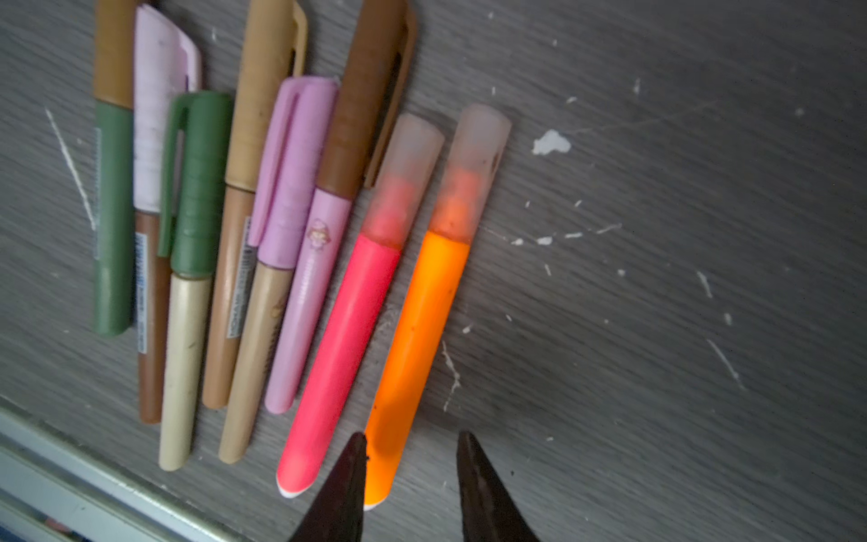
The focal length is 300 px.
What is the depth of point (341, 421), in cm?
12.1
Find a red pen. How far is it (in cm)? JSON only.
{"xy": [417, 140], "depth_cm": 9.1}
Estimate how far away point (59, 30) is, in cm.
10.8
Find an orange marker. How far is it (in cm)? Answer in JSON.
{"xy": [483, 127], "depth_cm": 9.0}
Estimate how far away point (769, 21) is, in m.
0.084
